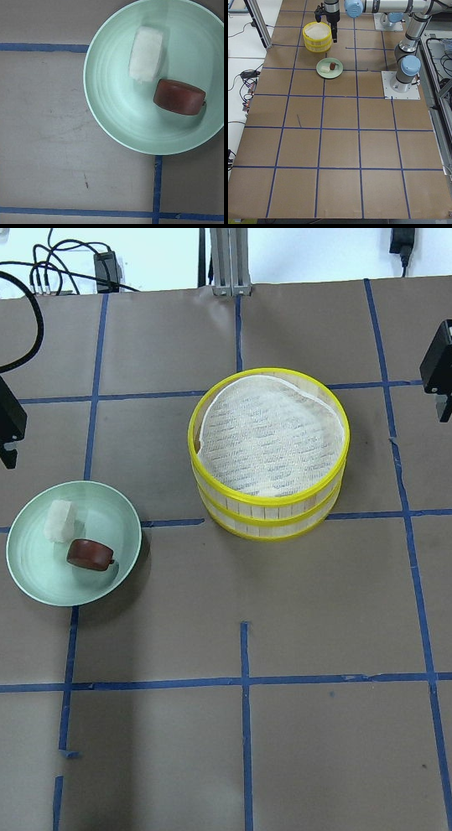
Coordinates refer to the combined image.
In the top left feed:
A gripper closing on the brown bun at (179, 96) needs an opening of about 3.9 cm.
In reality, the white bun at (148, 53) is 3.9 cm wide.
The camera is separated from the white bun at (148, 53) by 39.1 cm.
